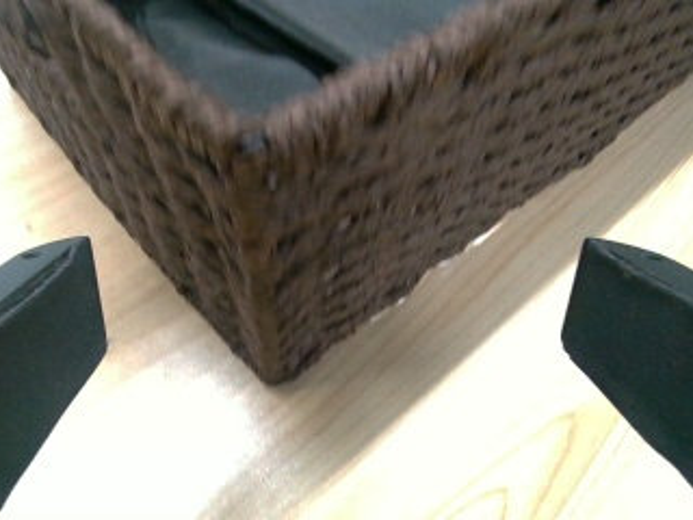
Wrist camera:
Between the spot at x=635, y=332 and the spot at x=200, y=83, how much farther out is the latter?
Answer:
It's 12.9 cm farther away.
Measure the basket at x=364, y=185 to the spot at x=139, y=451, straight line.
Answer:
Around 12.4 cm, point to point.
The spot at x=280, y=341 vs the basket at x=364, y=185, which is nearer the lens?
Answer:
The basket at x=364, y=185 is nearer.
Camera-to-spot at x=364, y=427 range?
Answer:
17.1 cm, roughly.
what depth is the spot at x=356, y=176 at
Answer:
It's 10.6 cm away.
